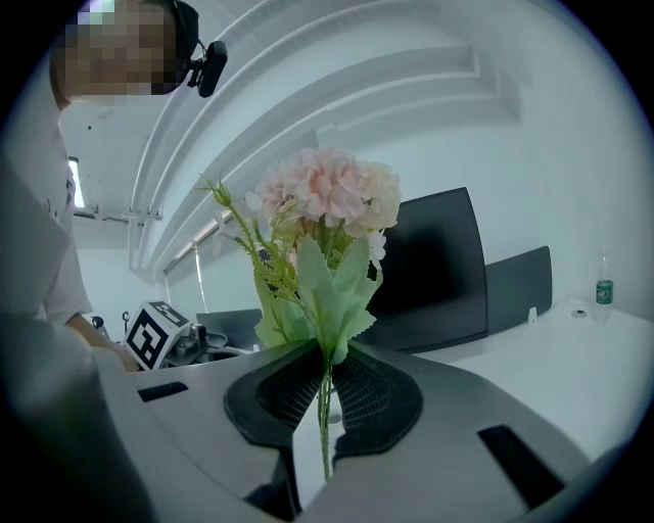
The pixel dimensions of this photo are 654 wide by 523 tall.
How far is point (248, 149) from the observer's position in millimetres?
783

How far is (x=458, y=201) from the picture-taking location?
10.12 inches

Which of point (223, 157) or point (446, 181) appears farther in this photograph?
point (223, 157)

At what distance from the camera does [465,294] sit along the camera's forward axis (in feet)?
0.875

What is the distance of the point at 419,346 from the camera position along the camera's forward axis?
31.1 centimetres

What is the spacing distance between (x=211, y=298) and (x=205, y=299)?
5.18 inches

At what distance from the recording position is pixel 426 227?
28.6cm

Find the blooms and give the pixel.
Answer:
(327,189)

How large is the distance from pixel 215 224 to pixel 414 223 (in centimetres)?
149.5

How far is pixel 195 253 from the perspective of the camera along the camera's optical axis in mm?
1371

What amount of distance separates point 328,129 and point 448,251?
0.706 metres

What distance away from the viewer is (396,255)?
31.2 cm

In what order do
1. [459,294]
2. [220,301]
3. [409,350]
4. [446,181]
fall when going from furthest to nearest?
[220,301]
[446,181]
[409,350]
[459,294]

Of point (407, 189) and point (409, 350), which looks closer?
point (409, 350)

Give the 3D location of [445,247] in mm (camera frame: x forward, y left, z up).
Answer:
(277, -242, 28)

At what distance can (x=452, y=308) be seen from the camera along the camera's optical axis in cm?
27.9

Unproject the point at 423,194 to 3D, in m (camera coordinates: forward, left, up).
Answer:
(0.464, -0.330, 0.232)

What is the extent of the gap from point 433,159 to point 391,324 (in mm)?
576
